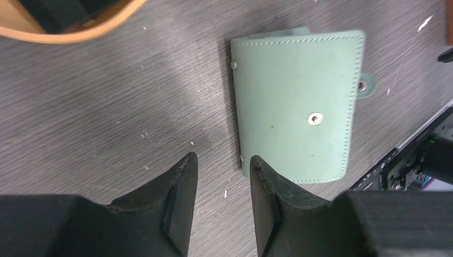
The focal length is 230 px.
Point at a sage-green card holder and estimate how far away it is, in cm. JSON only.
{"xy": [297, 75], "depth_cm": 14.2}
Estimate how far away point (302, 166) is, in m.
0.167
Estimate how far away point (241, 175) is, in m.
0.196
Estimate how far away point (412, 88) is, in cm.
30.1
